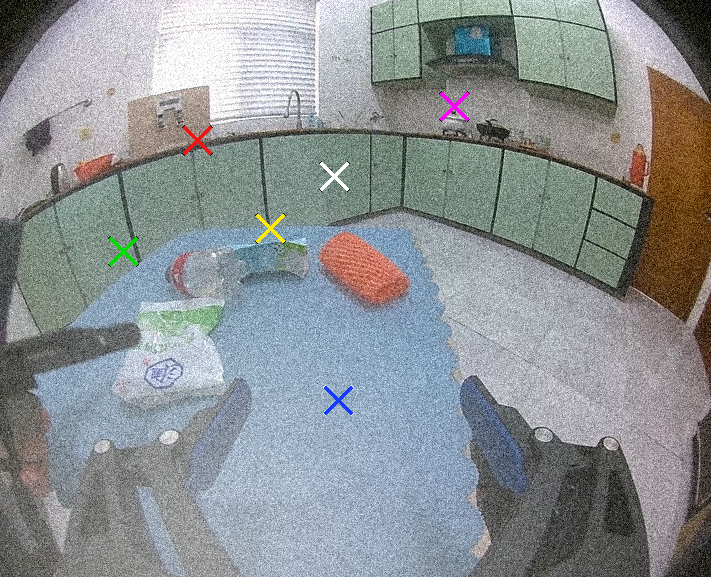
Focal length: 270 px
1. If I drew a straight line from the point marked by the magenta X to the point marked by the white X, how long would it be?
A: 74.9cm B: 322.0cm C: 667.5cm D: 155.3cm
D
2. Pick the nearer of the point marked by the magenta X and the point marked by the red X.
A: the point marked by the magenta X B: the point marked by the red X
B
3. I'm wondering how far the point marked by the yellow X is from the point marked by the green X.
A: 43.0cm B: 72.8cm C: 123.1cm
C
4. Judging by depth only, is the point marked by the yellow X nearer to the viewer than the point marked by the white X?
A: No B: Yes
B
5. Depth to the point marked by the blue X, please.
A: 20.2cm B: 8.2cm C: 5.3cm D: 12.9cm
A
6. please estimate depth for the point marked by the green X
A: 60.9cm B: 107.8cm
B
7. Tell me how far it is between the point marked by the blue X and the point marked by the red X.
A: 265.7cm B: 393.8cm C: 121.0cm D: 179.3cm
D
